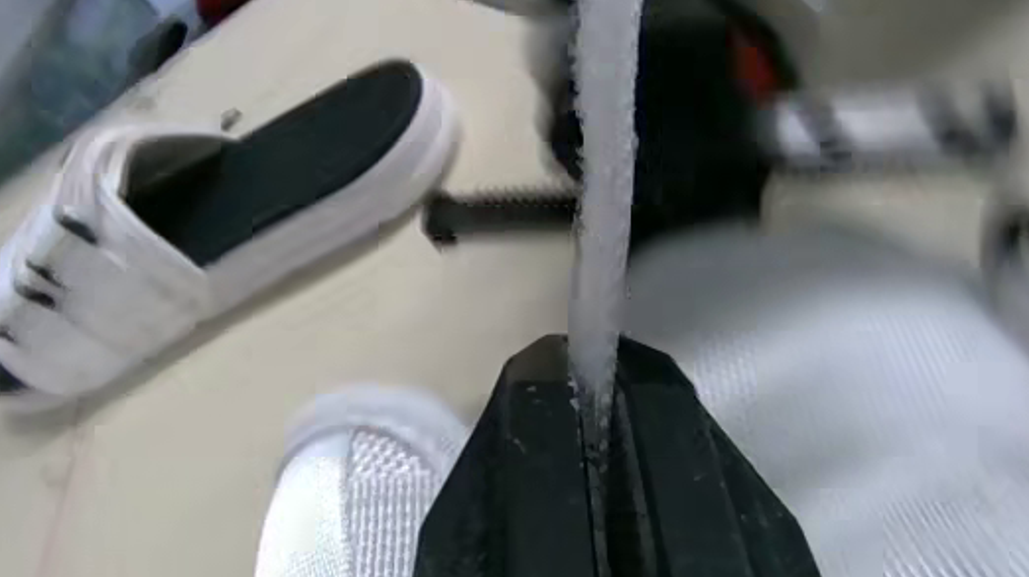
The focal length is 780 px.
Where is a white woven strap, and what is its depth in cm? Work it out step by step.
Position in the image: (91, 290)
Endpoints: (87, 388), (114, 127)
Size in the image = √((114 − 87)² + (388 − 127)²) = 262 px
Real size ≈ 10.6 cm
Depth = focal length × real size ÷ size in the image = 780 × 10.6 ÷ 262 = 31.6 cm
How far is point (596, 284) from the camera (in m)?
0.083
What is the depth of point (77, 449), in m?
0.309
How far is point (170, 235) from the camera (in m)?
0.316
